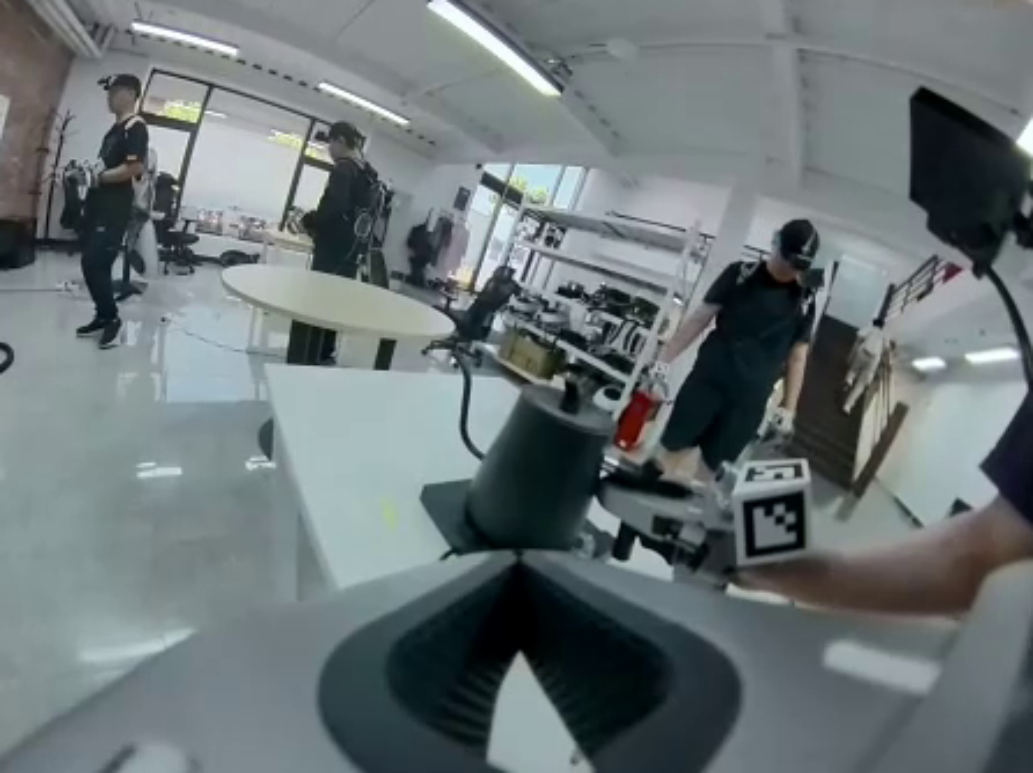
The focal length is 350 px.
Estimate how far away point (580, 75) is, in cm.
232.4
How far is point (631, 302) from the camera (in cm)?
289.0
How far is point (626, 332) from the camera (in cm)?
280.0
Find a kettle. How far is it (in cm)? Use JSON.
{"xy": [533, 489], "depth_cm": 31.5}
